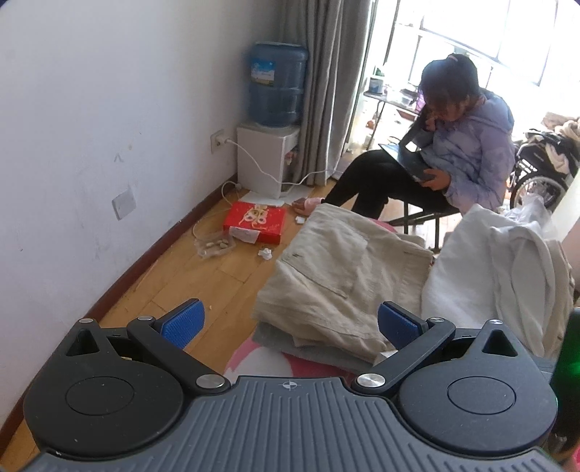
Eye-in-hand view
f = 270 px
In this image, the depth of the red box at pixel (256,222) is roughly 114 cm.
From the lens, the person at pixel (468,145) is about 77 cm away.
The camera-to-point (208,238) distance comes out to 111 cm.
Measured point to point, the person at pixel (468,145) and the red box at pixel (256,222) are 90 cm apart.
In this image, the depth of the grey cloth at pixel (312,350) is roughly 33 cm.
